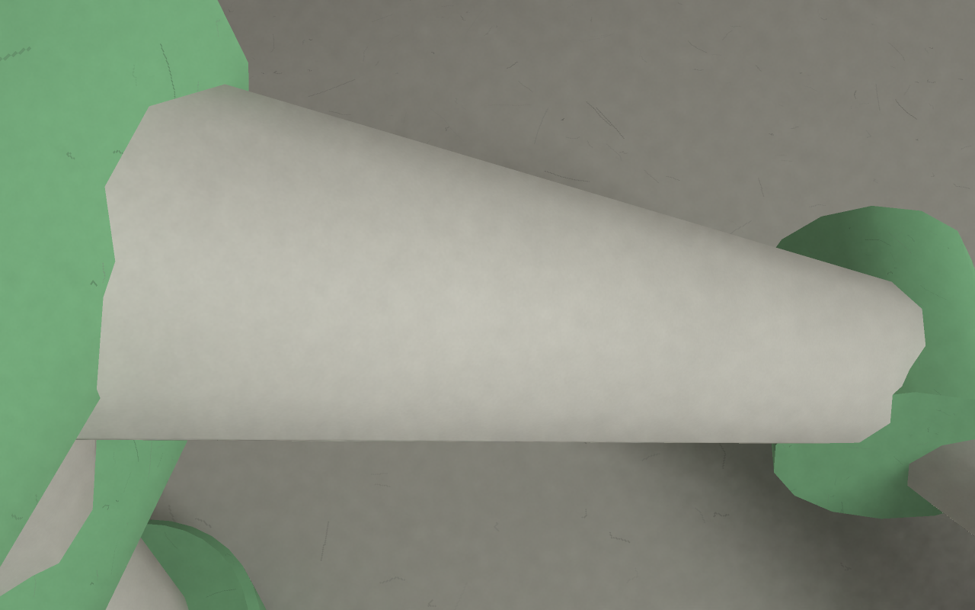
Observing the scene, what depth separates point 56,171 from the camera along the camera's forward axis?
106mm

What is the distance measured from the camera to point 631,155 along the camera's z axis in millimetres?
580

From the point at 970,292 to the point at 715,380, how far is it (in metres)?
0.172

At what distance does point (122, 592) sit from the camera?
0.251 m

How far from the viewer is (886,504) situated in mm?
338

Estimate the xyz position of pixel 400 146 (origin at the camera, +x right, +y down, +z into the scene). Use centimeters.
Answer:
(-1.8, -3.3, 16.4)

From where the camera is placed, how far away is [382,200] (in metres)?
0.148

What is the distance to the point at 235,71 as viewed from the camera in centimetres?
14.7

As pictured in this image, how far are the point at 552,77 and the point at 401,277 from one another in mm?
536

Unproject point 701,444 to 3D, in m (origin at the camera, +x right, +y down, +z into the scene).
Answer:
(0.114, 0.074, 0.418)

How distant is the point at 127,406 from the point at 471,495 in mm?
285

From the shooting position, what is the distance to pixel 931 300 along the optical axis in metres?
0.310

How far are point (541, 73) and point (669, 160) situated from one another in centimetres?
14.3

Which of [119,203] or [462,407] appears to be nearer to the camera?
[119,203]

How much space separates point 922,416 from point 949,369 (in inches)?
0.77

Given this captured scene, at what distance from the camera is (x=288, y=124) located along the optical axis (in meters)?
0.145

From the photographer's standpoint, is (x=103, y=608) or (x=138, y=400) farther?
(x=103, y=608)

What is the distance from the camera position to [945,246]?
1.099 feet

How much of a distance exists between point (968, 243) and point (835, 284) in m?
0.327

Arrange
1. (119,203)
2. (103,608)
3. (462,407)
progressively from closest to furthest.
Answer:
1. (119,203)
2. (462,407)
3. (103,608)

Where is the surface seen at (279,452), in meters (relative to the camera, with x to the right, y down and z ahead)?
(-0.109, 0.077, 0.414)

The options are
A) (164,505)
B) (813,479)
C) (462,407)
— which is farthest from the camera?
(164,505)
